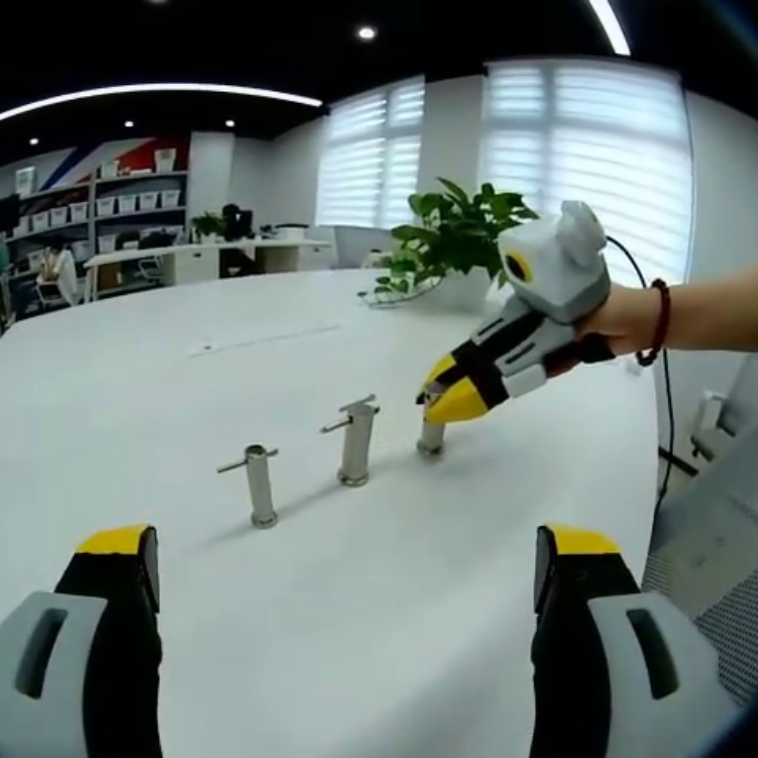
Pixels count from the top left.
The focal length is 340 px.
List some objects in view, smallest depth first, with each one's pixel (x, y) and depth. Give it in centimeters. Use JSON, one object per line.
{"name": "green potted plant", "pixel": [452, 247], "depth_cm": 74.1}
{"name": "white office desk", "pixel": [193, 262], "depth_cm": 254.3}
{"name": "green potted plant", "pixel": [207, 226], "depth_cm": 292.2}
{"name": "white window blind", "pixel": [370, 158], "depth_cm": 319.3}
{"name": "white storage bin", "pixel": [82, 250], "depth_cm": 346.3}
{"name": "white storage bin", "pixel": [128, 202], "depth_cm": 362.2}
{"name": "white storage bin", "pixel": [165, 160], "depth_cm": 367.3}
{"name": "white storage bin", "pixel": [147, 201], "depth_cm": 379.5}

